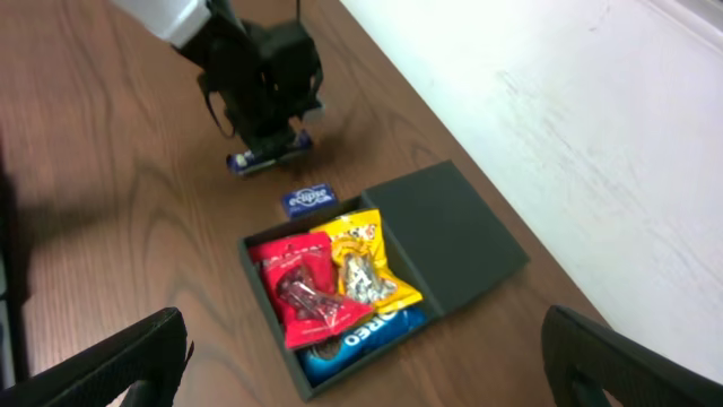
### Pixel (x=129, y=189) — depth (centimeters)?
Approximately 53.8 centimetres.

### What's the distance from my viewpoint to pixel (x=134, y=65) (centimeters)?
I'd estimate 67.7 centimetres.

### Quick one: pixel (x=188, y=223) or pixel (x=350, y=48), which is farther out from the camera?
Pixel (x=350, y=48) is deeper.

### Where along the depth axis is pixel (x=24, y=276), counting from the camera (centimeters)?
Maybe 44.4 centimetres.

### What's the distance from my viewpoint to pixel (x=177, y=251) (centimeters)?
About 50.3 centimetres.

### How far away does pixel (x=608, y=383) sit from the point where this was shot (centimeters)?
Close to 6.9 centimetres.

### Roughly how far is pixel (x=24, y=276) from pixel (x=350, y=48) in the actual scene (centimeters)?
73.1 centimetres

